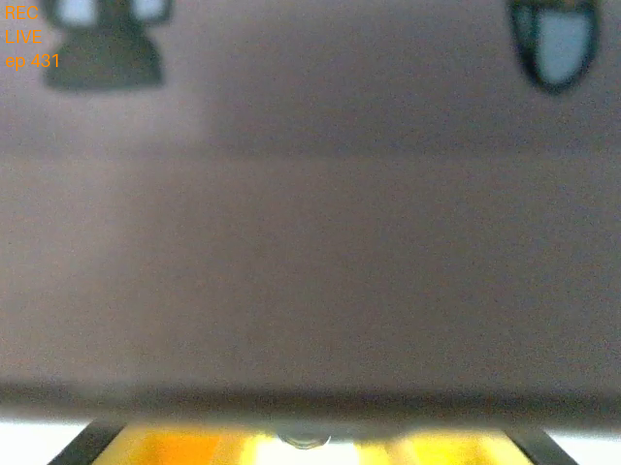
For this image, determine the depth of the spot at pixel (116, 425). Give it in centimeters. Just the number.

5.8

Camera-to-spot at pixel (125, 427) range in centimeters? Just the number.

5.8

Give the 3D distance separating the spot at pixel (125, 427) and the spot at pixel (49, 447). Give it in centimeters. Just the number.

7.6

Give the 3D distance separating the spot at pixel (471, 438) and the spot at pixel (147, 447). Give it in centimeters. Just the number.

5.0

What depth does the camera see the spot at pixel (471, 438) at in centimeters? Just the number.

5.9

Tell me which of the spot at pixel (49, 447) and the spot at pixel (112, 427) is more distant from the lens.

spot at pixel (49, 447)

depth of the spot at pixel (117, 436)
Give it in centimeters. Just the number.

5.6

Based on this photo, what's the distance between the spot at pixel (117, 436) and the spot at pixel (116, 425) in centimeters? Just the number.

0.2

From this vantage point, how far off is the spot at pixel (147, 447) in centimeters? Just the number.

5.7

